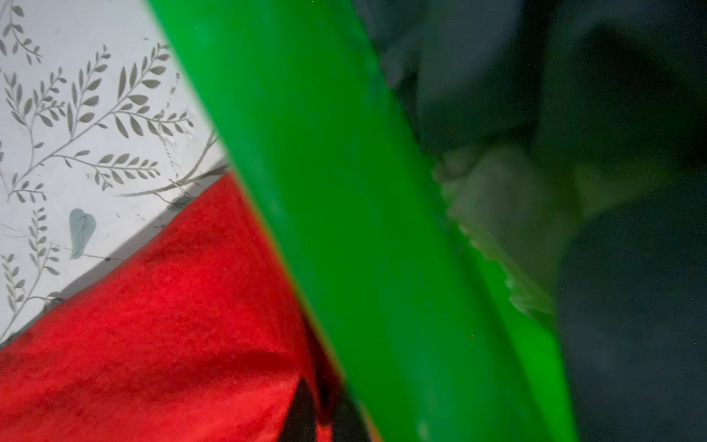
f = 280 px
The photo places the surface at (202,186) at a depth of 13.6 centimetres.
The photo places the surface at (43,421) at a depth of 14.7 centimetres.
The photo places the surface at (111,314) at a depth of 14.0 centimetres.
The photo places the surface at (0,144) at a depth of 14.4 centimetres.
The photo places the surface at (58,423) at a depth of 14.6 centimetres.
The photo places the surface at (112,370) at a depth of 14.0 centimetres.
